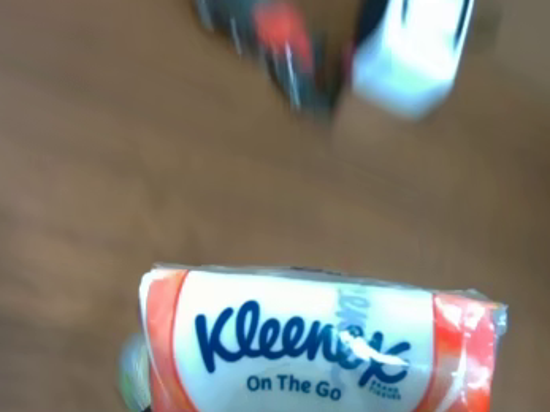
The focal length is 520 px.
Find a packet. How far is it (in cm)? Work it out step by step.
Pixel: (320, 370)
Edges: (152, 394), (488, 394)
Apparent size = 488 - 152 = 336 px
Actual size: about 4.6 cm
Depth = focal length * actual size / apparent size = 520 * 4.6 / 336 = 7.1 cm
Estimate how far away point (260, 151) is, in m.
0.399
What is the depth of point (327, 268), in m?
0.408
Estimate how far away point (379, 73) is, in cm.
45.9
